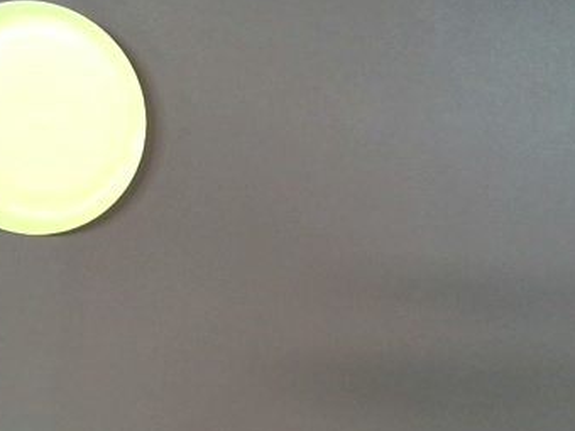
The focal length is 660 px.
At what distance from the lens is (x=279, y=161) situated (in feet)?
1.83

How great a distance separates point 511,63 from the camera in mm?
572

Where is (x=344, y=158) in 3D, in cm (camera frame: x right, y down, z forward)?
(4.5, -4.7, 56.5)

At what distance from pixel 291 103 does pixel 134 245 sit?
178mm

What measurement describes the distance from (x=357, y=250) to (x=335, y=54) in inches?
6.47

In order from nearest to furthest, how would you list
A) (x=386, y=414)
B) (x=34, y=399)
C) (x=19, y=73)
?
1. (x=19, y=73)
2. (x=34, y=399)
3. (x=386, y=414)

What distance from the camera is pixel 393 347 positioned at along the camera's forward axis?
59.6cm

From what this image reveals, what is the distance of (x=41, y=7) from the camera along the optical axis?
502mm

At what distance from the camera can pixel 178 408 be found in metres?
0.58

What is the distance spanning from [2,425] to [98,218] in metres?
0.21

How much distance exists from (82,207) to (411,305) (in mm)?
299

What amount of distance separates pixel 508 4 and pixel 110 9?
318 mm

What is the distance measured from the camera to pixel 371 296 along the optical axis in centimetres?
58.7

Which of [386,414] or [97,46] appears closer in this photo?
[97,46]

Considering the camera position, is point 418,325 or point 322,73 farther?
point 418,325

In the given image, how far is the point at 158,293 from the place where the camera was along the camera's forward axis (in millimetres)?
560

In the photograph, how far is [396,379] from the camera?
0.60 metres

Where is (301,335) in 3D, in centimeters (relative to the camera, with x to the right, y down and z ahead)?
(1.2, 10.7, 58.3)

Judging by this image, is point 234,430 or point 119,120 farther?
point 234,430

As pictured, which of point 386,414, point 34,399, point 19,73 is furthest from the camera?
point 386,414

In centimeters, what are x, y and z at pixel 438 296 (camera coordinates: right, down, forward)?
(13.1, 7.2, 59.5)

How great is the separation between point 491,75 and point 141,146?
0.29 metres

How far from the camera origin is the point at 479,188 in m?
0.58
